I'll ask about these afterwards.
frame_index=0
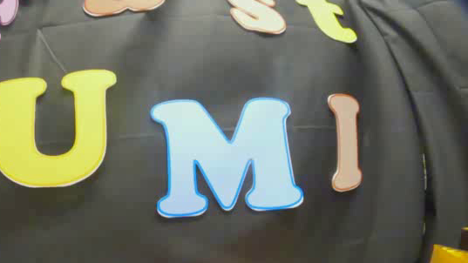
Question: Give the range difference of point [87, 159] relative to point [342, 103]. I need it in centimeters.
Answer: -33.9 centimeters

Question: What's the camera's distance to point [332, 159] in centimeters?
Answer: 92.6 centimeters

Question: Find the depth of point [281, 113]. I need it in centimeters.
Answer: 90.6 centimeters

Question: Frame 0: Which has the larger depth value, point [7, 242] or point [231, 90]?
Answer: point [231, 90]

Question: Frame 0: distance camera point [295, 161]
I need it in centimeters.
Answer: 85.7 centimeters

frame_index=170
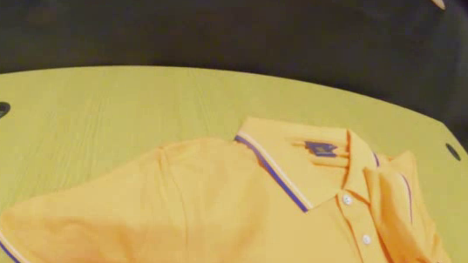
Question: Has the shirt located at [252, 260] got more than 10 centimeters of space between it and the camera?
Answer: yes

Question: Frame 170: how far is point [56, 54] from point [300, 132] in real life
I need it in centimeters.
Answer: 40.8 centimeters

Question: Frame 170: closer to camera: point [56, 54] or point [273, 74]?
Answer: point [56, 54]

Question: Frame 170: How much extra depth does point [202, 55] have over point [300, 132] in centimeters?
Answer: 12.5 centimeters

